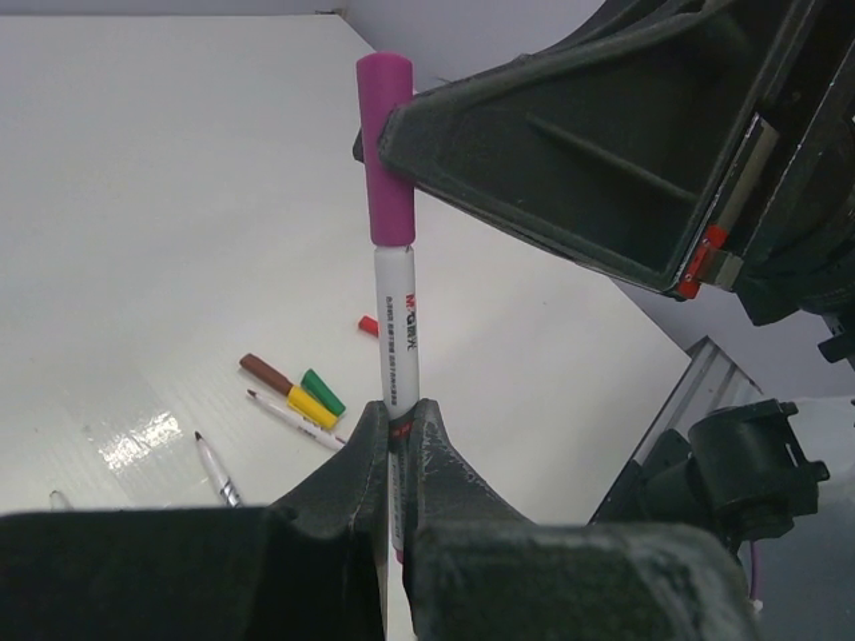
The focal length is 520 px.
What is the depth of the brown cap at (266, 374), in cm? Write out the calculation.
Real size: about 4.2 cm
Endpoints: (243, 358), (291, 391)
Apparent size = sqrt((291 - 243)^2 + (391 - 358)^2) = 58 px
Depth = focal length * real size / apparent size = 520 * 4.2 / 58 = 37.7 cm
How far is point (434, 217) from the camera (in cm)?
59.0
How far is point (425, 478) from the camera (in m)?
0.091
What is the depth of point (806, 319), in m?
0.600
